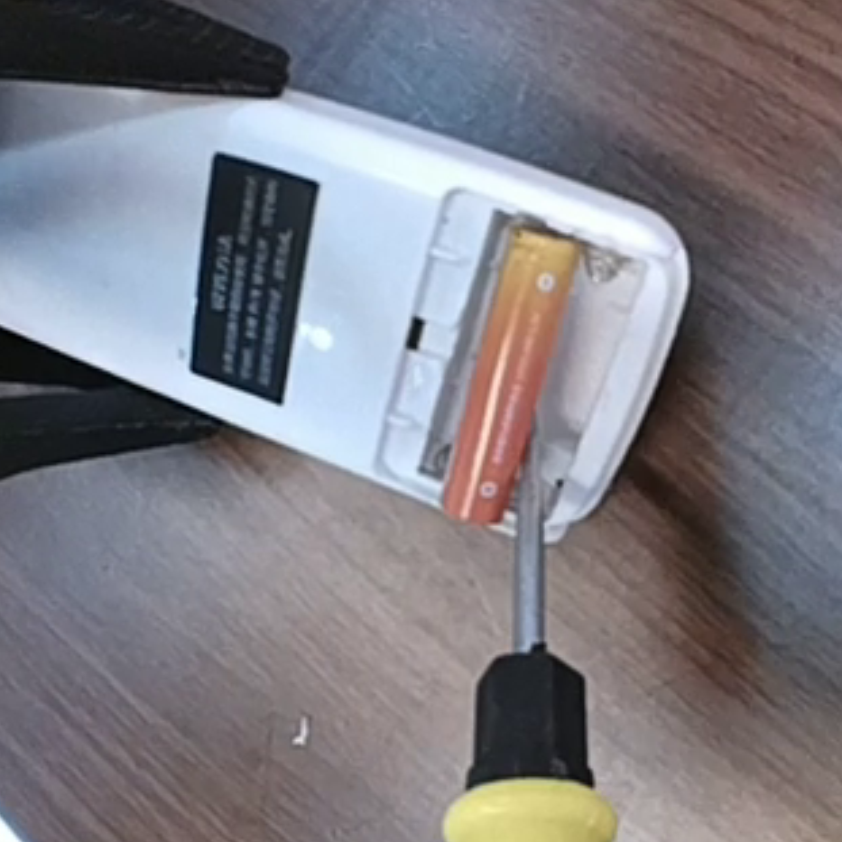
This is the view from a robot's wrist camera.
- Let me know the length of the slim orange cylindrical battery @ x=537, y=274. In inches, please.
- 1.7 in
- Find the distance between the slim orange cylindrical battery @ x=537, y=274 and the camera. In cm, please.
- 12.0 cm
